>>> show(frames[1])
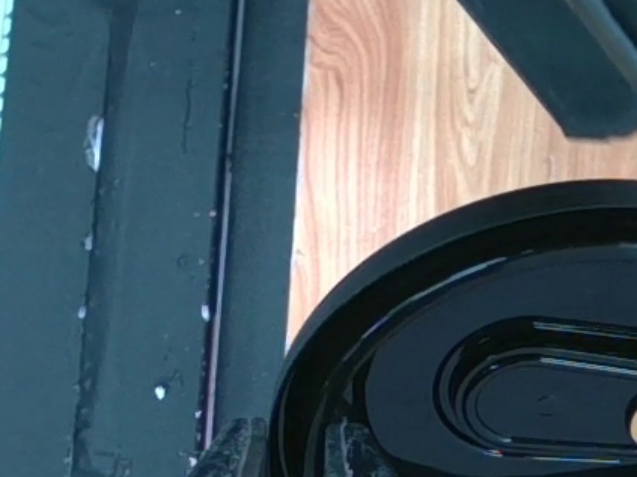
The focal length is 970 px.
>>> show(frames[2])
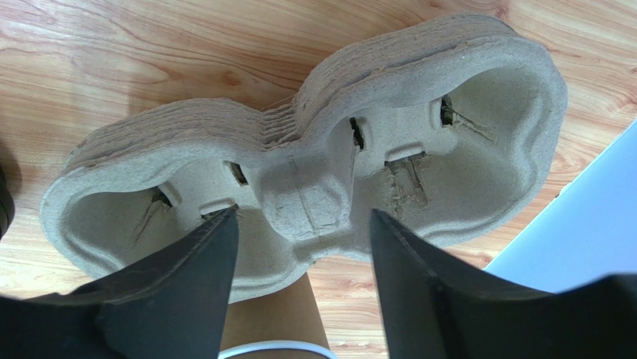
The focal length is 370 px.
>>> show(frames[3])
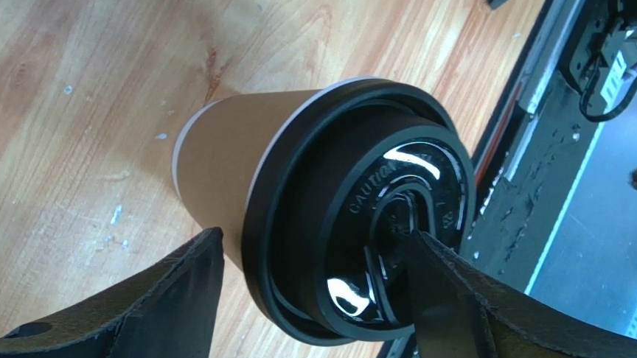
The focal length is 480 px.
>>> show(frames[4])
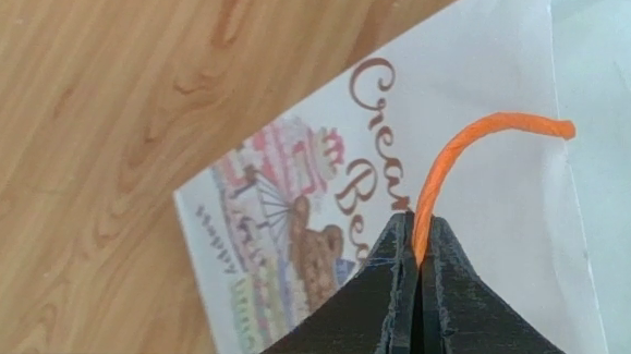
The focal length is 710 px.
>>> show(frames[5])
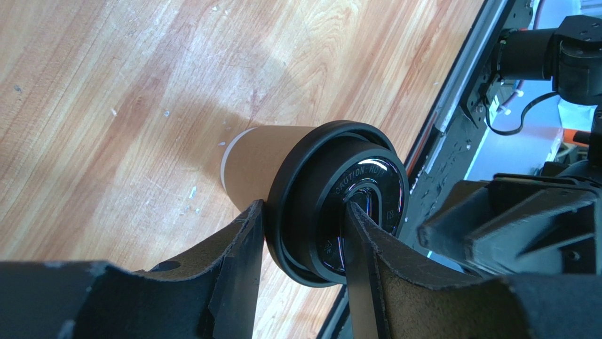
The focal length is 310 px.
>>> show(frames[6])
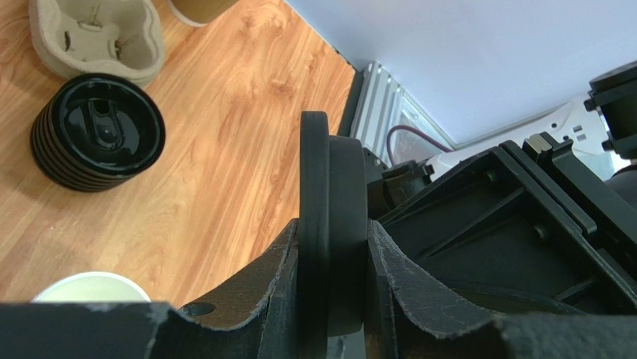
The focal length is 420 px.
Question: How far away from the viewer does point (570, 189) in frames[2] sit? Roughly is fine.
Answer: ~33 cm

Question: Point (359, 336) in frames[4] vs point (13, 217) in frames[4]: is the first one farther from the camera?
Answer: no

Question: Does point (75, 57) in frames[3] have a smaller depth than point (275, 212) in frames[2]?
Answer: no

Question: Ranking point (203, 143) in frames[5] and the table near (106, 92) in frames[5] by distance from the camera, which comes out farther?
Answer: point (203, 143) in frames[5]

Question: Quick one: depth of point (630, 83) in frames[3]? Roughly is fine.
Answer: ~47 cm

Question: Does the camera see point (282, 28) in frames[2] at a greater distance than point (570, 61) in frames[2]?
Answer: no

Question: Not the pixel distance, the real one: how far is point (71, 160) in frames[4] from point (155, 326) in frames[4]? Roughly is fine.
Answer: ~13 cm

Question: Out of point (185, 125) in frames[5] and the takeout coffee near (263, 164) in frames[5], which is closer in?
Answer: the takeout coffee near (263, 164) in frames[5]

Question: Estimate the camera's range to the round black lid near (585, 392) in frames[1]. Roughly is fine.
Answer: ~16 cm

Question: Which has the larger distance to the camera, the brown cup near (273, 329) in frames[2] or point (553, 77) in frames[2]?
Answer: the brown cup near (273, 329) in frames[2]

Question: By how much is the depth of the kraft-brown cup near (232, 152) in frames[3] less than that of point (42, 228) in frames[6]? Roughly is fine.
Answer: 21 cm

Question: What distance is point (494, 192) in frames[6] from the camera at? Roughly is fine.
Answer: ~17 cm

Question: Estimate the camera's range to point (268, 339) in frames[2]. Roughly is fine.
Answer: ~19 cm

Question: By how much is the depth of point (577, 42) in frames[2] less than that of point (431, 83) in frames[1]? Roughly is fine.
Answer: 26 cm

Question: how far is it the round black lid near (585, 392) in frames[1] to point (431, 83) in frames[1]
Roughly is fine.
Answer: ~32 cm

